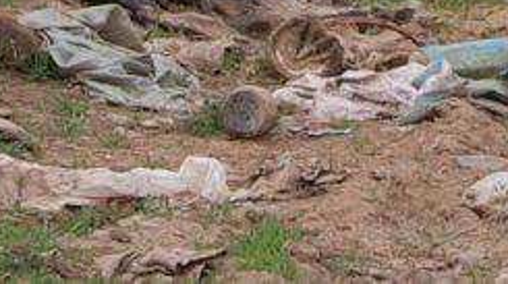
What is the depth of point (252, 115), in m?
12.719
